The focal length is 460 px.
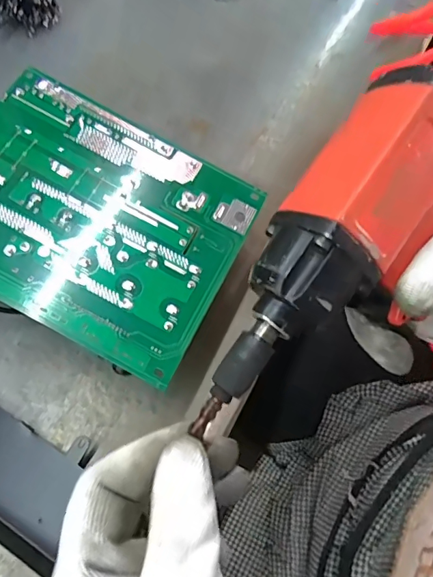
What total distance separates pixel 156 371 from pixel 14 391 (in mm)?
116

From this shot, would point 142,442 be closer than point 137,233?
Yes

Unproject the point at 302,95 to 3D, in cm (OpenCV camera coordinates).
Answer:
(8.0, -18.3, 44.3)

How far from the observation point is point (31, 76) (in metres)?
0.318

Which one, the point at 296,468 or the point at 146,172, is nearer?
the point at 146,172

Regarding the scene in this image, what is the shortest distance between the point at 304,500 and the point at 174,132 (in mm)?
345

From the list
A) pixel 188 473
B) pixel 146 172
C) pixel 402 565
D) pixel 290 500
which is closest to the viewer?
pixel 188 473

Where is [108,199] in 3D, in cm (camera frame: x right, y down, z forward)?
(-7.1, -5.8, 29.9)

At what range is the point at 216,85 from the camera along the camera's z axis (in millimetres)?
419

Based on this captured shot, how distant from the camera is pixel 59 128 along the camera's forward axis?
311mm

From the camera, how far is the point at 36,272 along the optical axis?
0.275m

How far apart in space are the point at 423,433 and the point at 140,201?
0.921 ft

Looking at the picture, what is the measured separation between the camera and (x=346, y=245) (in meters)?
0.176

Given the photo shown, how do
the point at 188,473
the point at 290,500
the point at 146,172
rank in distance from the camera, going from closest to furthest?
the point at 188,473
the point at 146,172
the point at 290,500

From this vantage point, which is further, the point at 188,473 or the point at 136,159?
the point at 136,159

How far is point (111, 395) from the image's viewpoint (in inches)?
12.64

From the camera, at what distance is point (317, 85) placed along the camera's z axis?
45.4 cm

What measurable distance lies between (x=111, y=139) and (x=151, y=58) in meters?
0.178

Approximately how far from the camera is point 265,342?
0.609 feet

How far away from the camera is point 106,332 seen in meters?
0.272

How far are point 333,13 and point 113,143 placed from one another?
320mm

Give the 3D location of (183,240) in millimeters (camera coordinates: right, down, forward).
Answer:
(-22, -31, 302)
